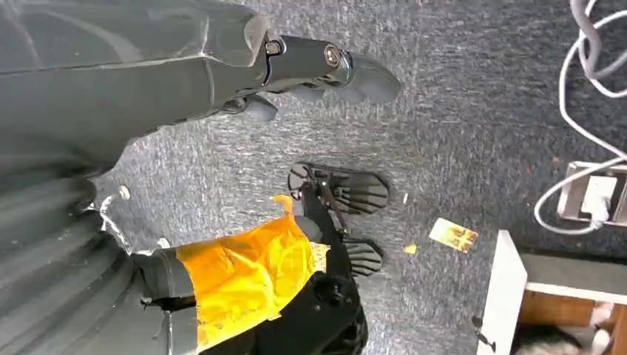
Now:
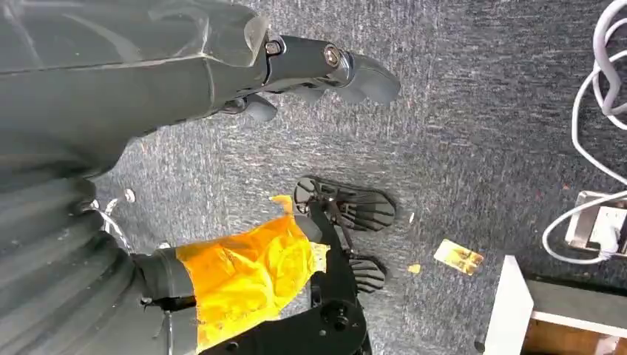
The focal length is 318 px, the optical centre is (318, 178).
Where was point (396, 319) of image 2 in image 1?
[395, 300]
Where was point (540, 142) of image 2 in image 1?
[528, 115]
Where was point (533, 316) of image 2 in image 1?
[528, 287]
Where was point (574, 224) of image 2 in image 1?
[565, 195]
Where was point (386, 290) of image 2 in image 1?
[383, 272]
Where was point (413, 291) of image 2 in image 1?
[410, 272]
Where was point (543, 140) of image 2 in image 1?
[531, 112]
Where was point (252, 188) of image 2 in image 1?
[246, 177]
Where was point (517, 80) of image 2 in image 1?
[504, 54]
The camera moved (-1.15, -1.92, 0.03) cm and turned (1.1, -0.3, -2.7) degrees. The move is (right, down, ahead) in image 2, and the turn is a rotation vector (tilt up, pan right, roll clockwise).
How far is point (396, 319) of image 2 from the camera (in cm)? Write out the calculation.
Match in image 1: (395, 300)
Lens distortion: small
Corrected for the turn = (395, 300) rotated by (-1.1, 0.3, 2.7) degrees = (391, 311)
Disparity in y = 311 - 319 = -8 px, too small to triangulate
Depth by eye ≈ 77.2 cm
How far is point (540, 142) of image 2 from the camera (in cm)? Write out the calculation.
Match in image 1: (528, 115)
Lens distortion: small
Corrected for the turn = (528, 115) rotated by (-1.1, 0.3, 2.7) degrees = (532, 131)
Disparity in y = 131 - 142 = -11 px
Pixels from centre = 131 - 178 = -47 px
Depth = (focal length · move down - pixels from centre · move ahead) / disparity = (318 · (-1.92) - (-47) · 0.03) / (-11) = (-610.56 - (-1.41)) / (-11) = -609.15 / (-11) = 55.4 cm
